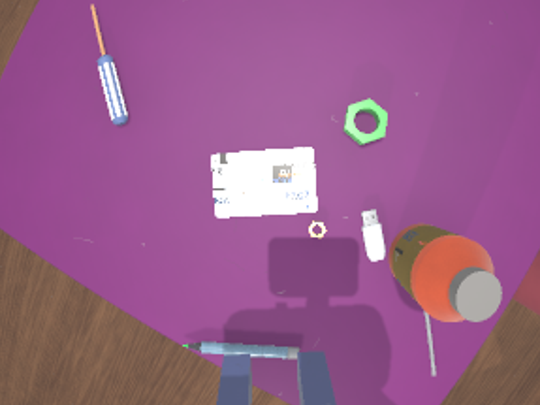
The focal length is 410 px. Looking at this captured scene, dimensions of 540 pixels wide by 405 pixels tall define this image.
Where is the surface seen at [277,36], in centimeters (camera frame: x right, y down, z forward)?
(0.7, -14.3, 33.8)

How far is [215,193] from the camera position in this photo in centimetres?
34.7

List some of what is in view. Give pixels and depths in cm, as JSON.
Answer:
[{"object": "nut", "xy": [377, 117], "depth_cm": 32.4}, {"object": "card", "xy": [264, 181], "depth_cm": 34.4}, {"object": "bottle", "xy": [444, 274], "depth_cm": 23.1}, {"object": "plug", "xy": [373, 236], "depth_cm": 33.0}, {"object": "screwdriver", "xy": [110, 81], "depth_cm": 33.5}, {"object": "pen", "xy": [253, 349], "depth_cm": 34.3}]

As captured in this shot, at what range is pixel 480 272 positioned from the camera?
0.21m

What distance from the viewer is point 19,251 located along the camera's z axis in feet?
4.37

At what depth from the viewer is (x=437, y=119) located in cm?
33.0

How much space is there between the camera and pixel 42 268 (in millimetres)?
1326

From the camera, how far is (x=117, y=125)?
1.129ft

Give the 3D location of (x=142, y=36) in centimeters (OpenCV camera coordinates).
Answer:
(-11.5, -15.4, 34.7)

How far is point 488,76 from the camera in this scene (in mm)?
324

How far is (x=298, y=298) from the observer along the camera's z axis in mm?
347
